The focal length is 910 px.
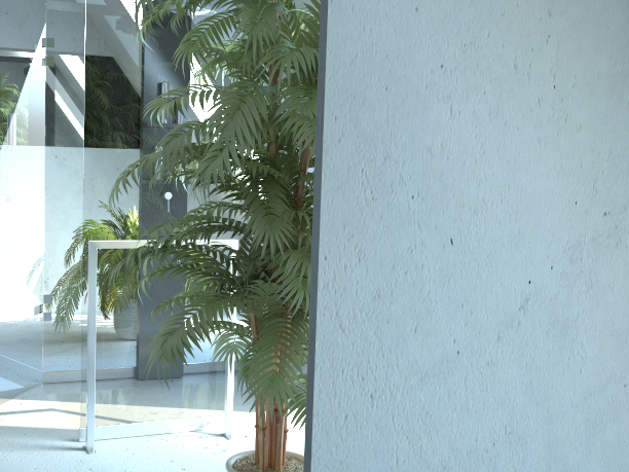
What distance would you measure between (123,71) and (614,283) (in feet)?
3.74

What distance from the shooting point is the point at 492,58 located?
5.91ft

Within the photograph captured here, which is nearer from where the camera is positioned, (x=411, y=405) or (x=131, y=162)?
(x=131, y=162)

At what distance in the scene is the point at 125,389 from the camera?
1568 millimetres

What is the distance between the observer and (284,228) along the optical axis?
5.46ft

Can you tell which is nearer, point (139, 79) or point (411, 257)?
point (139, 79)

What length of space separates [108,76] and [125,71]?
0.10ft

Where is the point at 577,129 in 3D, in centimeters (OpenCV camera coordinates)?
(54, -22, 191)

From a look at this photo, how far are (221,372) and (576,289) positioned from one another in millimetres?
796

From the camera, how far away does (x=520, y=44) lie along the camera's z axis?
1827mm

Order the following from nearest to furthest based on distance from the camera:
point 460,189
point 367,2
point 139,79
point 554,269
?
point 139,79 → point 367,2 → point 460,189 → point 554,269

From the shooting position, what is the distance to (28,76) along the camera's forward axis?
1.45 metres

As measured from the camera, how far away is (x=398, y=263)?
1.76 metres

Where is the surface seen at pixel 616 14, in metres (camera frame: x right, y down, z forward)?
(0.63, -0.46, 1.92)

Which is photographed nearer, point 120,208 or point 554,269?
point 120,208

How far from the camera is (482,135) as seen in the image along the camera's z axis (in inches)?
71.3

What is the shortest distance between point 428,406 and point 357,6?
79cm

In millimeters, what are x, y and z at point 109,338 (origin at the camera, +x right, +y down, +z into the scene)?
(-350, 176, 1547)

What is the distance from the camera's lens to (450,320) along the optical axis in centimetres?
182

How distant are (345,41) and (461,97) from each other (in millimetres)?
271

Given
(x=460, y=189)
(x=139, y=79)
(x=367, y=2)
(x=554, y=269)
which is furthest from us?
(x=554, y=269)

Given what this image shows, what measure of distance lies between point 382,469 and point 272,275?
456 mm

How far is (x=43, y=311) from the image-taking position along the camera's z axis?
1.49 m
